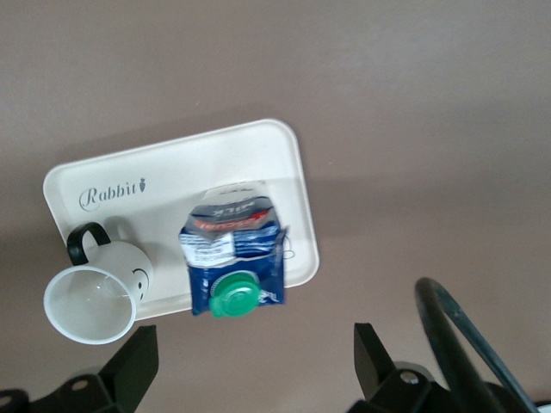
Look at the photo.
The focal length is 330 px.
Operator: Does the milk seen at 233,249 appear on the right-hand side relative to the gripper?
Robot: no
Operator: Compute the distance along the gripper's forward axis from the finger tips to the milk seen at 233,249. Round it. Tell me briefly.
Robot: 12 cm forward.
